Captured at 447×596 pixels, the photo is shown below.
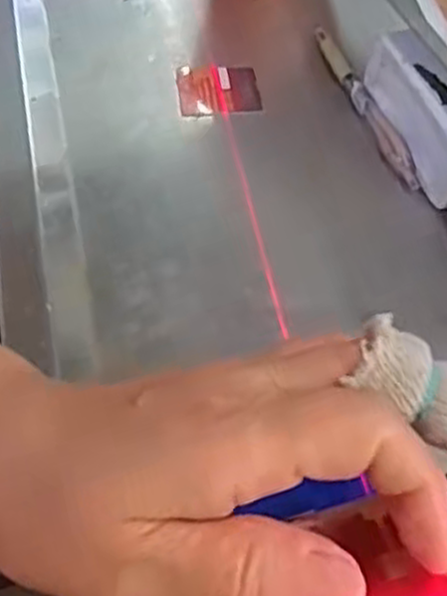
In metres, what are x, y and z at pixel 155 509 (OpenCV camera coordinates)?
(-0.017, 0.050, 0.199)

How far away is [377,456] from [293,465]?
0.022 m

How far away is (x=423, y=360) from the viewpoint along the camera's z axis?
22.6cm

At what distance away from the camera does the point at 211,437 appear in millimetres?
200

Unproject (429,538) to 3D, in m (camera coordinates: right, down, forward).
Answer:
(0.051, 0.059, 0.209)

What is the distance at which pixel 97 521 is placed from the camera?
0.653 ft

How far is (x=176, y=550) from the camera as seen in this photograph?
19.9cm

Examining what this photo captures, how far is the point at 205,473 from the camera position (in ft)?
0.648

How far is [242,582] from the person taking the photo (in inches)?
7.79

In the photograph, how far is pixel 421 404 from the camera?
221 mm

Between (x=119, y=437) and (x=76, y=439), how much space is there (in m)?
0.014

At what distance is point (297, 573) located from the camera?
0.203 m

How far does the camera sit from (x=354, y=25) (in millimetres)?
556

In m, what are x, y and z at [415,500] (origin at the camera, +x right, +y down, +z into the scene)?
(0.048, 0.049, 0.207)
